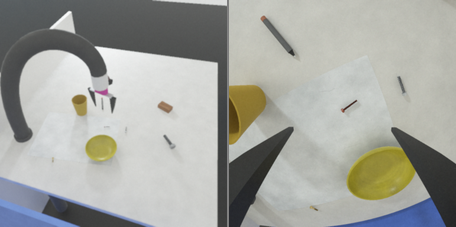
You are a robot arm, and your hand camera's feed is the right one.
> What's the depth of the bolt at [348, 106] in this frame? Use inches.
approximately 9.2 in
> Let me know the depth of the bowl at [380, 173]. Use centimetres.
approximately 28.7 cm
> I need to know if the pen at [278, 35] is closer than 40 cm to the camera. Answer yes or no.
yes
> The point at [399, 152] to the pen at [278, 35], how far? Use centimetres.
approximately 31.0 cm
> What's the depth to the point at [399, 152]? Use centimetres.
approximately 25.7 cm
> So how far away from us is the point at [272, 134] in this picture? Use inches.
approximately 9.9 in
